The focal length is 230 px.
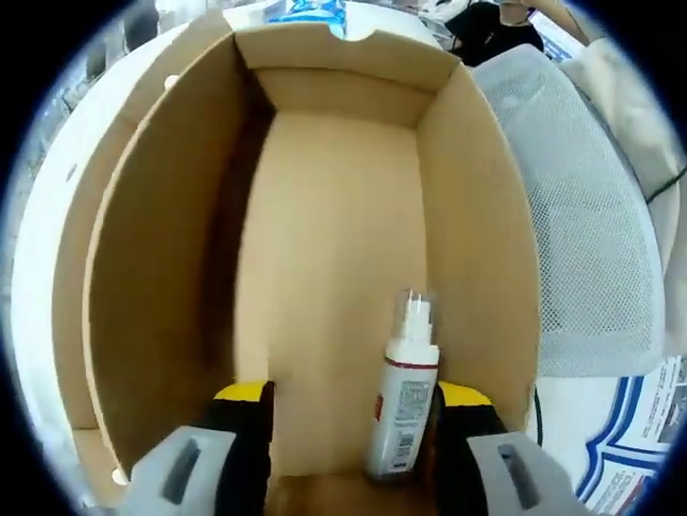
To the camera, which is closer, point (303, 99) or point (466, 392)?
point (466, 392)

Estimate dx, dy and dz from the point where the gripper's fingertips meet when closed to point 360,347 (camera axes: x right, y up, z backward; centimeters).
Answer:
(0.6, 0.9, -0.9)

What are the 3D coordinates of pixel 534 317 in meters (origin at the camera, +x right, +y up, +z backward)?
(0.066, -0.014, -0.063)

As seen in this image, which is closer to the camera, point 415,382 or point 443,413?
point 443,413

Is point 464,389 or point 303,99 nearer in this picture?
point 464,389

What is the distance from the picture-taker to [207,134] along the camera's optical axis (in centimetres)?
8.9

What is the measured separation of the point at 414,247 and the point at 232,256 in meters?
0.120

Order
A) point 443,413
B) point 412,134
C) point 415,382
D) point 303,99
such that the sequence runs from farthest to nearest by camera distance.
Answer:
point 412,134
point 303,99
point 415,382
point 443,413

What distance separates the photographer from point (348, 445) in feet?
0.400

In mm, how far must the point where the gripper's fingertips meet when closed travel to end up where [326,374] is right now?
16

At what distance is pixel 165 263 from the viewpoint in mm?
76

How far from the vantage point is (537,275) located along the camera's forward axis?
63 millimetres

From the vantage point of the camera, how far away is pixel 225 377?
0.377ft

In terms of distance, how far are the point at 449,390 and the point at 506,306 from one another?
0.049 metres

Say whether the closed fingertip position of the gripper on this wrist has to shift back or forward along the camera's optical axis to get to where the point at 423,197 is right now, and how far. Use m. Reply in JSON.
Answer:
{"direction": "forward", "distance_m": 0.033}

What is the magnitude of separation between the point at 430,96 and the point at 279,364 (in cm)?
21.9

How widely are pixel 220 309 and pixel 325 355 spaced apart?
70 millimetres

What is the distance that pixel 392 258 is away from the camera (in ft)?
0.478

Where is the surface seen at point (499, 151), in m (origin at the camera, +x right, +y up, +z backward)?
(0.067, 0.059, -0.075)

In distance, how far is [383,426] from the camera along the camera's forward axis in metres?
0.108

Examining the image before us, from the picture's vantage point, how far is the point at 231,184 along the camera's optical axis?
13.0 cm

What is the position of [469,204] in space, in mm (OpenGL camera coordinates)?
(61, 40, -103)

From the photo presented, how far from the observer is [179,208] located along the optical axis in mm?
82

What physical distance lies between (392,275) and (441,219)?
0.048 m

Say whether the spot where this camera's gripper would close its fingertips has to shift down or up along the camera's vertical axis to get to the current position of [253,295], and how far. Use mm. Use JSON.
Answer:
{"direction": "up", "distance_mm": 41}

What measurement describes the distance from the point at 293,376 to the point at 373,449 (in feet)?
0.223

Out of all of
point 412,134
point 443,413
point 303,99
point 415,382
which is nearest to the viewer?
point 443,413
